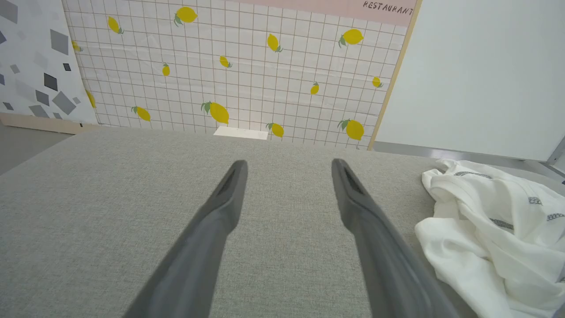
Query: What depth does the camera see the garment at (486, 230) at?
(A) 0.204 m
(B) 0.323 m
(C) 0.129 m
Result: (A)
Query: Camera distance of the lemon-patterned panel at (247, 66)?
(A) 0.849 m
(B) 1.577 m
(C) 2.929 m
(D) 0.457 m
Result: (A)
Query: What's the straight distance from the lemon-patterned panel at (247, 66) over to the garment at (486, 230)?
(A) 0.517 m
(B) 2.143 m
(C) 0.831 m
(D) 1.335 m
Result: (C)
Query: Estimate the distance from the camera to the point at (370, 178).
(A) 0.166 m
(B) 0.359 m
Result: (B)
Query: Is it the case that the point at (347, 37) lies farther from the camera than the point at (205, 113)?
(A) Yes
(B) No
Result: (B)
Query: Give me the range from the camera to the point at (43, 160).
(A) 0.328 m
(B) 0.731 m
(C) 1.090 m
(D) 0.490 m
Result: (A)
